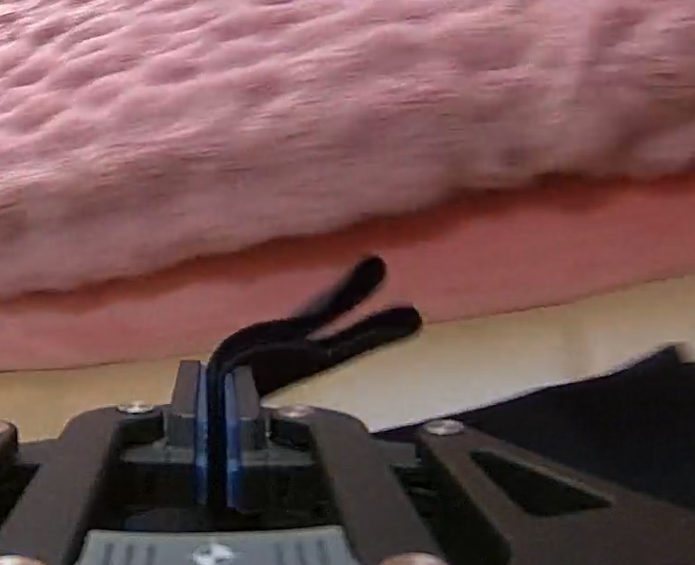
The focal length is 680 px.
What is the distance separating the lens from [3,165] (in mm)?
550

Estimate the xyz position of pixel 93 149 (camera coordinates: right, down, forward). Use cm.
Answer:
(-20.7, -10.8, 52.0)

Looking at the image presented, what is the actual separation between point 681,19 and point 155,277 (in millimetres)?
448

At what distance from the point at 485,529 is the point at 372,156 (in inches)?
16.20

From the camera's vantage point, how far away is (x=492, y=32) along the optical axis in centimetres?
47.4

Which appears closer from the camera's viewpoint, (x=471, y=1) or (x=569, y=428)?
(x=569, y=428)

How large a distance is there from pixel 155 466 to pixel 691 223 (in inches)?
17.48

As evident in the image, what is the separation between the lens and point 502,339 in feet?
1.459

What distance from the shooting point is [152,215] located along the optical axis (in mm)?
503

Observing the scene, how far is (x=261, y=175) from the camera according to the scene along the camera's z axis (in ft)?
1.580

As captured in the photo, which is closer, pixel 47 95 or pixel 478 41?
pixel 478 41

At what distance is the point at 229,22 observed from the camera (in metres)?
0.617

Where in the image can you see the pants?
[283, 358]

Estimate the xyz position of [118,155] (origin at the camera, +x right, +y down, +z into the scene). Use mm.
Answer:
(-179, -100, 506)

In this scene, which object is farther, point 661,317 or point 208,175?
point 208,175

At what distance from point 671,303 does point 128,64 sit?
52.8cm

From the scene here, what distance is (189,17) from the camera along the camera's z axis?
658 mm

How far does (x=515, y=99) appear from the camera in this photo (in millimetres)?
446
